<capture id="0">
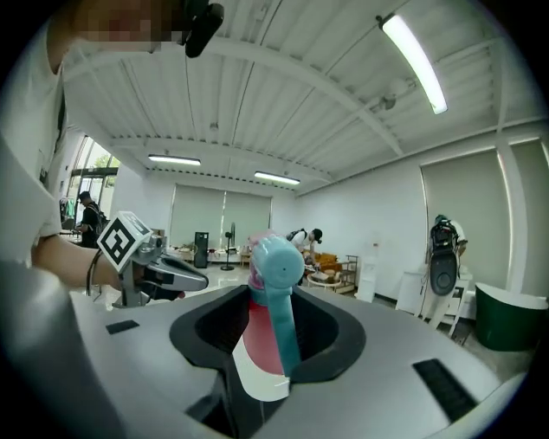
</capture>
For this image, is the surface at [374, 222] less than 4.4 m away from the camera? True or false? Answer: true
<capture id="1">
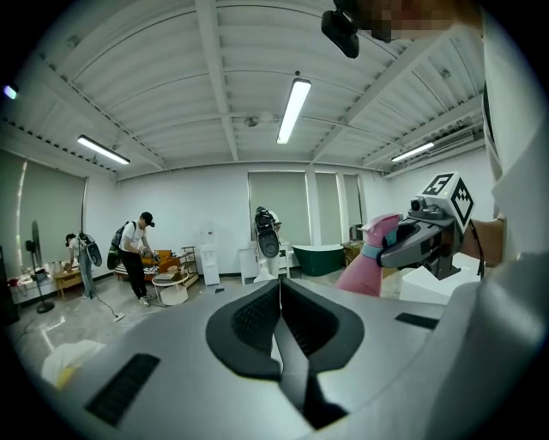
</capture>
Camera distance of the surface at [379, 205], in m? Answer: 3.67
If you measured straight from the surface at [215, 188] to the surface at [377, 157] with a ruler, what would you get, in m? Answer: 4.26
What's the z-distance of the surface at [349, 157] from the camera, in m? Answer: 3.22
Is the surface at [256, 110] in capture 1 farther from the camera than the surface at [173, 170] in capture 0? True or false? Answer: false
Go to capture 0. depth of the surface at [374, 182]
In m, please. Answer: 2.41
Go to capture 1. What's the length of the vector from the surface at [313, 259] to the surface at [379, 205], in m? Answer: 3.21
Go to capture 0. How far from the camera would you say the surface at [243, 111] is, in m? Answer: 1.51
